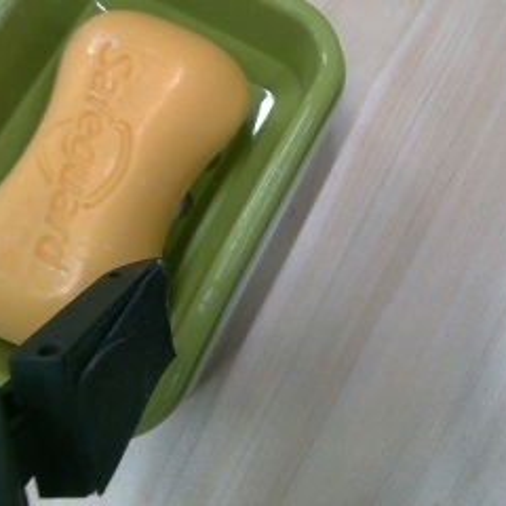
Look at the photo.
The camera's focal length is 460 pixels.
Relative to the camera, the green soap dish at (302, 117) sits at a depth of 122 millimetres.
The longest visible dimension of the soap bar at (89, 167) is 89 millimetres.
